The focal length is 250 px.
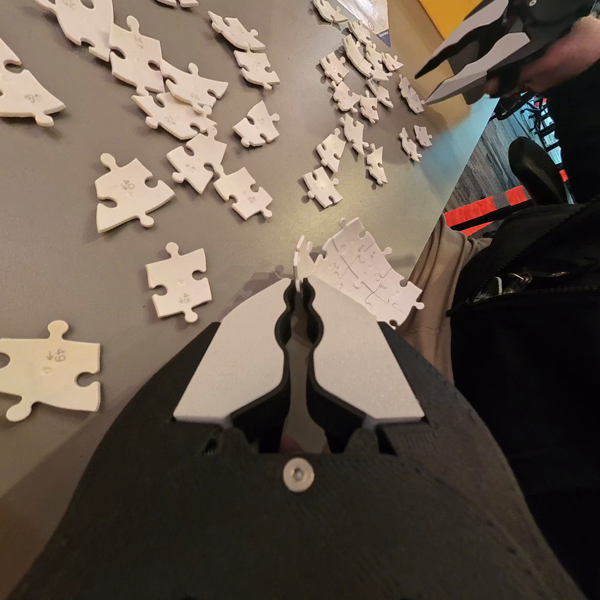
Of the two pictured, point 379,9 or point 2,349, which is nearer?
point 2,349

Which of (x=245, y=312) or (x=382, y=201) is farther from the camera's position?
(x=382, y=201)

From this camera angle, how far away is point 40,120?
4.14 inches

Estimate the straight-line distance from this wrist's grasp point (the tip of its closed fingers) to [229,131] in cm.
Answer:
11.1

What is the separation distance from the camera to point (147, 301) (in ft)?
0.383

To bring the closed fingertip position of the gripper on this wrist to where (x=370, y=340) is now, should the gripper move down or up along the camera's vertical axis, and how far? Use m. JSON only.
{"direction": "down", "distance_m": 0.024}

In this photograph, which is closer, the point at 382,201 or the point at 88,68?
the point at 88,68

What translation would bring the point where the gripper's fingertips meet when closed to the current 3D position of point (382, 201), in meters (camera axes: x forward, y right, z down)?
(0.098, 0.078, -0.084)

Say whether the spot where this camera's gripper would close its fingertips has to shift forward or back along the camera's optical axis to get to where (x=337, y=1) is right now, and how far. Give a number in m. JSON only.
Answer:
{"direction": "forward", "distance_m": 0.137}

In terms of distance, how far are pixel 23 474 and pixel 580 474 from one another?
0.303 metres

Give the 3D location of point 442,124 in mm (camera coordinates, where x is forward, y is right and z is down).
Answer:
(373, 212, -259)

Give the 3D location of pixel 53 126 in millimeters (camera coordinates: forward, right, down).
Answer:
(112, -109, -77)

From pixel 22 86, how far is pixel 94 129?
0.025m

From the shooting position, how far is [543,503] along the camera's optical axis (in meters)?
0.181

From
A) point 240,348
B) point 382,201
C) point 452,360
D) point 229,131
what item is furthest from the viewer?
point 452,360

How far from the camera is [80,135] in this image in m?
0.117

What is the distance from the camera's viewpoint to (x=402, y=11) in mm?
384

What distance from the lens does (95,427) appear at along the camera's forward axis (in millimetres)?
98

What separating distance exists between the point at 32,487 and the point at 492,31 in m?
0.538

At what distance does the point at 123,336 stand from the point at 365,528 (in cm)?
11.2

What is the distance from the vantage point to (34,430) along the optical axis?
89 mm

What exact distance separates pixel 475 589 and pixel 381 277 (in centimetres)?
16.7

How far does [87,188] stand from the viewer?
0.373ft

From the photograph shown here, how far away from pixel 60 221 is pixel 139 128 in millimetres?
65

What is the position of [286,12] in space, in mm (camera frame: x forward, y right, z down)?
(224, -12, -256)

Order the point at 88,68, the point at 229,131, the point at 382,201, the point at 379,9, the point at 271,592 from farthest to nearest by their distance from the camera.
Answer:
the point at 379,9
the point at 382,201
the point at 229,131
the point at 88,68
the point at 271,592

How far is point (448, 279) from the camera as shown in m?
0.328
